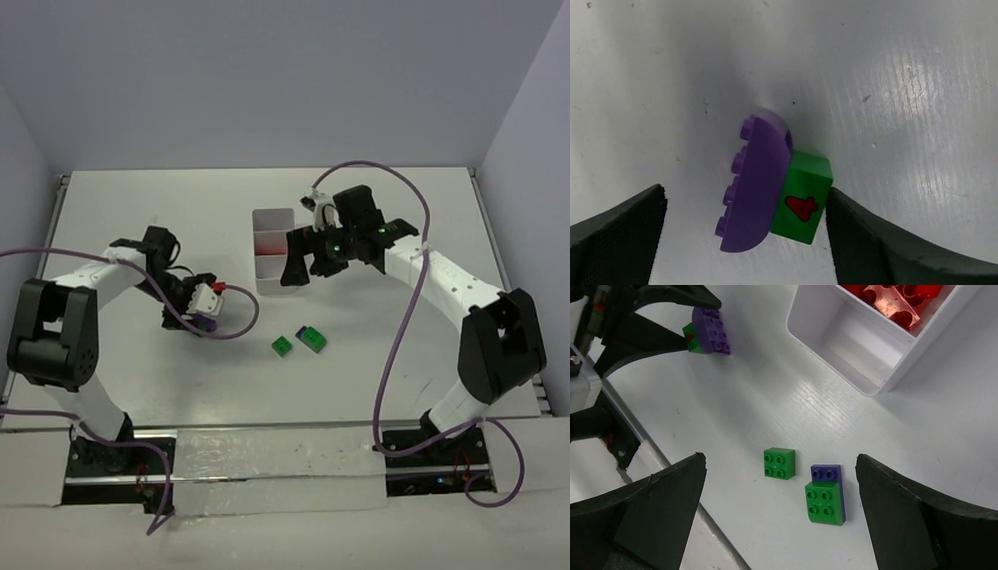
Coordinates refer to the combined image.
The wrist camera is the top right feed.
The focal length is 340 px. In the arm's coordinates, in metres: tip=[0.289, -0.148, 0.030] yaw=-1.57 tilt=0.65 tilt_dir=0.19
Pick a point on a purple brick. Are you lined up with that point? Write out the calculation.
Purple brick: pixel (754, 181)
Going straight down, the gripper lands at: (744, 193)
Gap right in the picture ≈ 0.005 m
Gap up in the picture ≈ 0.007 m
Picture right, in the arm's axes = (cos(yaw), sin(yaw)) = (cos(-1.57), sin(-1.57)) = (0.001, -1.000)
Picture up, in the arm's axes = (-sin(yaw), cos(yaw)) = (1.000, 0.001)
Move = gap right · picture right + gap up · picture up = 0.005 · (0.001, -1.000) + 0.007 · (1.000, 0.001) = (0.007, -0.005) m
Target = tip + move = (0.289, -0.148) + (0.007, -0.005) = (0.296, -0.153) m
Distance to move = √(0.007² + (-0.005)²) = 0.009 m
Lined up (within 0.02 m)? 0.009 < 0.02, so yes
